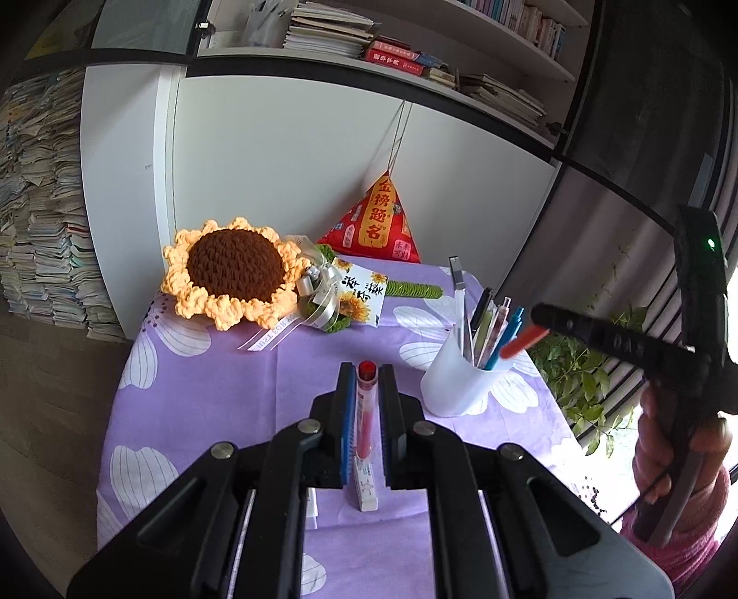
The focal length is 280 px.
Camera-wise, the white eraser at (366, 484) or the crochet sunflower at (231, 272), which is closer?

white eraser

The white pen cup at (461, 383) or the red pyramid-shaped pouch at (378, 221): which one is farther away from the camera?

red pyramid-shaped pouch

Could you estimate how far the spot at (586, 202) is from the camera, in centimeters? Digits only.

65.9

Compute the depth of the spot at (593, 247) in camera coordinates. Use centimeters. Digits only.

64.3

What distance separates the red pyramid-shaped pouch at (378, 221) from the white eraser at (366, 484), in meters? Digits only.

0.475

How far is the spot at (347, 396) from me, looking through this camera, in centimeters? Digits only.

9.5

